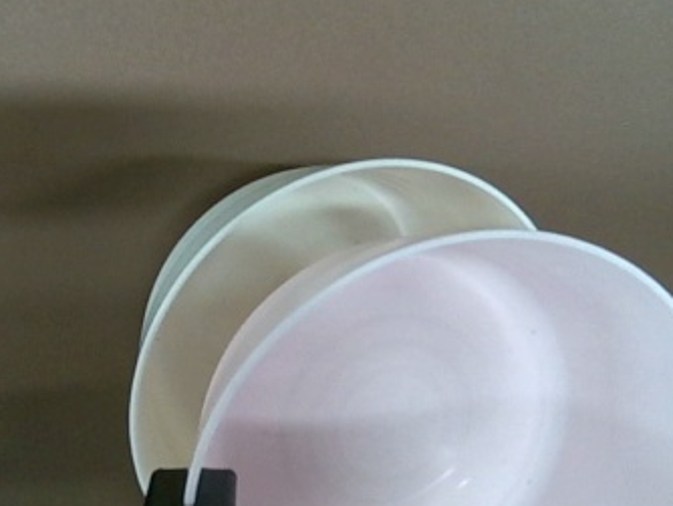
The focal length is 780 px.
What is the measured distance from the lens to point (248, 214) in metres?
0.214

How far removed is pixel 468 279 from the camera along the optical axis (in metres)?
0.197

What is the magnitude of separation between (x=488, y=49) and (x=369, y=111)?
0.041 m

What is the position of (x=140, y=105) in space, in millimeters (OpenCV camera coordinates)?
(-52, -39, 201)

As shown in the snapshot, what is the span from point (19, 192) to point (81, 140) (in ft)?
0.070

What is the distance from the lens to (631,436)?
19.0 centimetres

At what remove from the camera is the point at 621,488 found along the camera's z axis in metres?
0.191

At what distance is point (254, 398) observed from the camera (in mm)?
194

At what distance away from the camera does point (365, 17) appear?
0.217 m

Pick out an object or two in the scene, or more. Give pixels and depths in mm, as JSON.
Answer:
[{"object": "white bowl", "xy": [224, 283], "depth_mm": 223}, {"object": "pink bowl", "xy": [474, 434], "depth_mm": 208}]

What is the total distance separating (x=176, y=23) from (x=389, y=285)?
8.7cm

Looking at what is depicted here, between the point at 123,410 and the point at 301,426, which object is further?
the point at 123,410

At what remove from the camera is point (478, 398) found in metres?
0.207

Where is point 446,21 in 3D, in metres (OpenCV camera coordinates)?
(0.031, -0.067, 0.228)

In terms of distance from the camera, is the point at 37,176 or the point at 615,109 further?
the point at 615,109

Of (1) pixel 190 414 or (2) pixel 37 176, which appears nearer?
(2) pixel 37 176

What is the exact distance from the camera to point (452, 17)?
228 millimetres

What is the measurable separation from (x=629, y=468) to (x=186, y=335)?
4.60 inches
